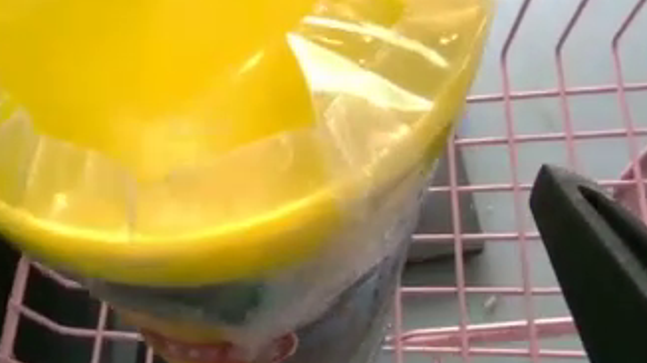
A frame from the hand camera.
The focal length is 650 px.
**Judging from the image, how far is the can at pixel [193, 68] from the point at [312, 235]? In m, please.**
Close to 0.022 metres.

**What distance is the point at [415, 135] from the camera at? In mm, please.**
It's about 69 millimetres away.

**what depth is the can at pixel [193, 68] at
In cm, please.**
Around 6.9 centimetres.

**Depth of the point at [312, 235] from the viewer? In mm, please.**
Somewhere near 66 millimetres.

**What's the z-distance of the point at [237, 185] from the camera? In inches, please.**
About 2.5 inches.

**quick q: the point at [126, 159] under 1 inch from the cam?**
No

